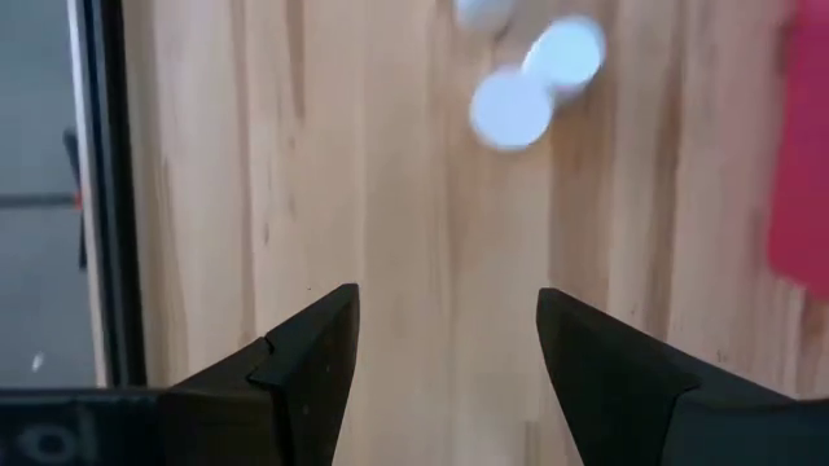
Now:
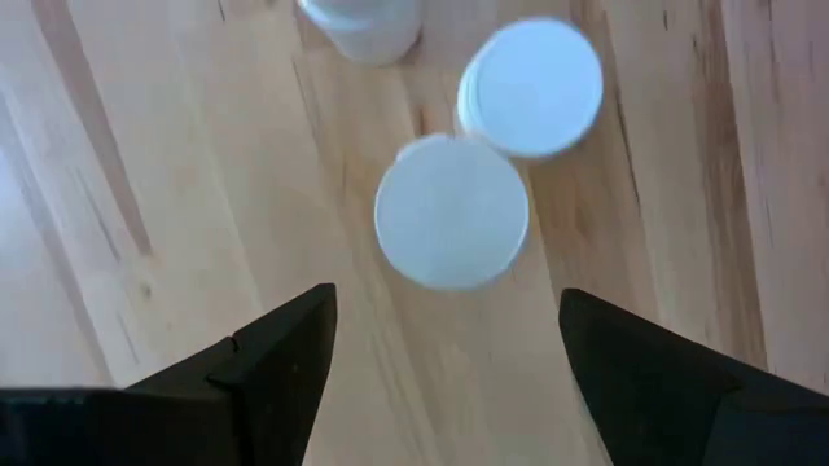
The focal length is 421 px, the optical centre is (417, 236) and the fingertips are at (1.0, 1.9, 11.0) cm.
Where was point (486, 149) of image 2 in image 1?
[536, 79]
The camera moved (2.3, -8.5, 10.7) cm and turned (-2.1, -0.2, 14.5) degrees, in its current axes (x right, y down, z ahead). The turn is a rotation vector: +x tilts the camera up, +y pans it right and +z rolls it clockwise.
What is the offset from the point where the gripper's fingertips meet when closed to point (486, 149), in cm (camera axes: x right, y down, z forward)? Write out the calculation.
Match in image 1: (536, 79)
Lens distortion: small
Without the rotation = (536, 79) rotated by (2.1, 0.2, -14.5) degrees = (494, 36)
Disparity in y = 36 − 149 = -113 px
Pixels from centre = 36 − 236 = -200 px
Depth = (focal length × move down − pixels from centre × move ahead) / disparity = (421 × (-8.5) − (-200) × 10.7) / (-113) = (-3578.5 − (-2140)) / (-113) = -1438.5 / (-113) = 12.7 cm
Right of the camera = (x − centre x) × depth / focal length = (486 − 417) × 12.7 / 421 = 2.1 cm
Down from the camera = (y − centre y) × depth / focal length = (149 − 236) × 12.7 / 421 = -2.6 cm
From the fingertips = (right, down, depth) − fingertips = (2.1, -2.6, 12.7) − (1.0, 1.9, 11.0) = (1.1, -4.5, 1.7) cm
Would the fingertips close on that exact spot? no
